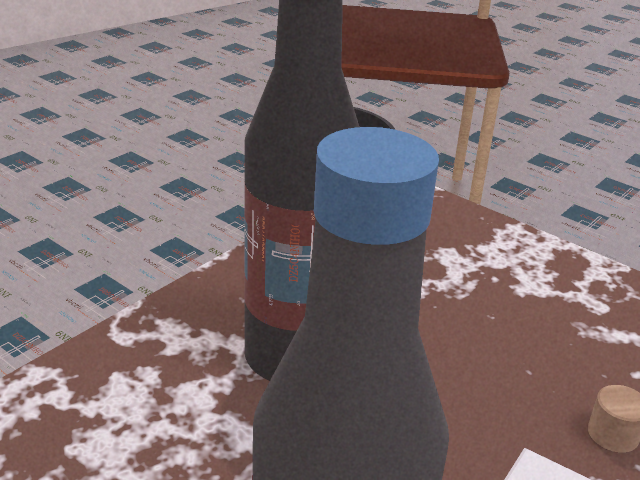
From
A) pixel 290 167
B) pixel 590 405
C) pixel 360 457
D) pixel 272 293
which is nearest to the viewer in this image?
pixel 360 457

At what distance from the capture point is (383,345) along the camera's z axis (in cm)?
21.8

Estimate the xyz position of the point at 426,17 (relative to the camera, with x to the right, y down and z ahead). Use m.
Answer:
(0.264, -0.552, 2.060)

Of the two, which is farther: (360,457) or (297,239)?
(297,239)

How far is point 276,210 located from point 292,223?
1.0 centimetres

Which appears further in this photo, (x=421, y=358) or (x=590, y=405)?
(x=590, y=405)

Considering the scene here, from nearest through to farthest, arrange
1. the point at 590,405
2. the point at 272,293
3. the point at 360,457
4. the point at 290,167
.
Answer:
the point at 360,457, the point at 290,167, the point at 272,293, the point at 590,405

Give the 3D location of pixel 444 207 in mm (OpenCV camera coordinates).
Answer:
(96, -25, 642)

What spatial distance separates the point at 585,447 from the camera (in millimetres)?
439

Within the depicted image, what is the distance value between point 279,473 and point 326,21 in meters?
0.21

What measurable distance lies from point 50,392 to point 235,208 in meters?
1.69

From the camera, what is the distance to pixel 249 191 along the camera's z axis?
0.42 metres

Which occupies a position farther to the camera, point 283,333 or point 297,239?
point 283,333

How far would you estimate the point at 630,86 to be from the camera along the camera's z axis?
9.792ft

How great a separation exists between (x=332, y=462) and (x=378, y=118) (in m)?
0.38

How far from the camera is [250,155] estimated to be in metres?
0.41

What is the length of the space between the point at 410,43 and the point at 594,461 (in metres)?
1.57

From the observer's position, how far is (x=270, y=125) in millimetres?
393

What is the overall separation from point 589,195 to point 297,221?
2.03 metres

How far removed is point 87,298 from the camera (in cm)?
179.0

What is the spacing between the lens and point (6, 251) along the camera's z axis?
1.92m

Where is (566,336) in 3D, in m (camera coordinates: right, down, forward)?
(0.153, 0.060, 0.517)

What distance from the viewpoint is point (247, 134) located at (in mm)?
411
